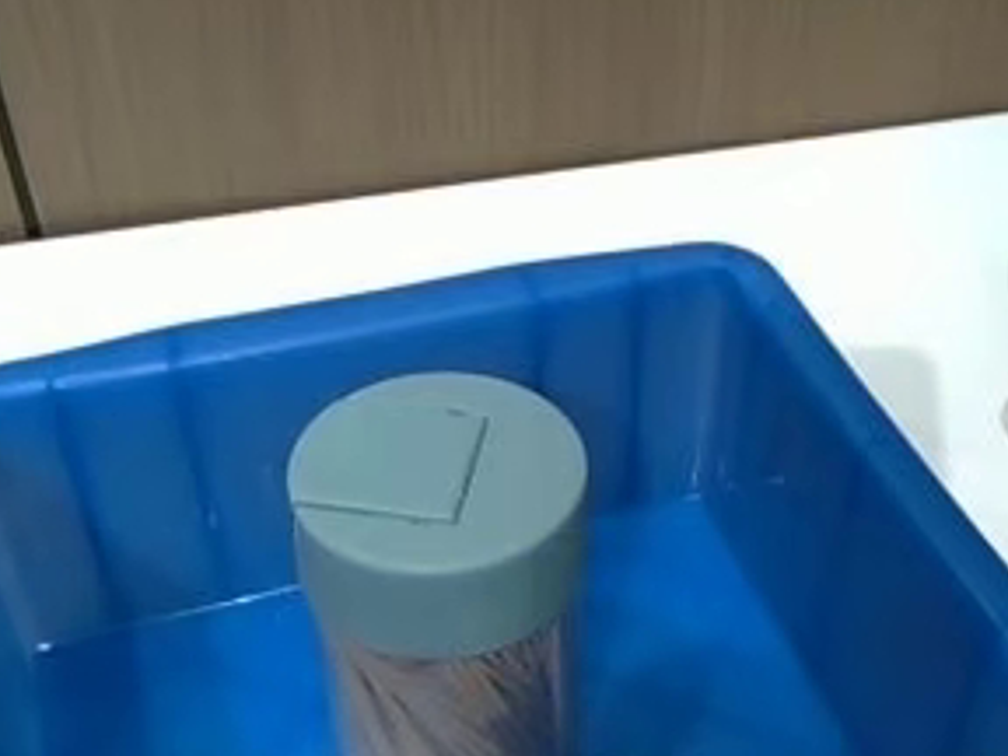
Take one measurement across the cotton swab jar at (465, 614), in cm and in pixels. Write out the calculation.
Actual size ≈ 3.9 cm
Endpoints: (316, 614), (568, 614)
Apparent size = 568 − 316 = 252 px
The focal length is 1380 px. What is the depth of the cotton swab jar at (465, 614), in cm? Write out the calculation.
Depth = focal length × actual size / apparent size = 1380 × 3.9 / 252 = 21.4 cm
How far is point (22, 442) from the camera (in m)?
0.25
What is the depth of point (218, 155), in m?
0.42
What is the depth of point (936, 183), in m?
0.47
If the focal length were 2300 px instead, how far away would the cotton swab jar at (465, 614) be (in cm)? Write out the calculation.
Depth = focal length × actual size / apparent size = 2300 × 3.9 / 252 = 35.6 cm
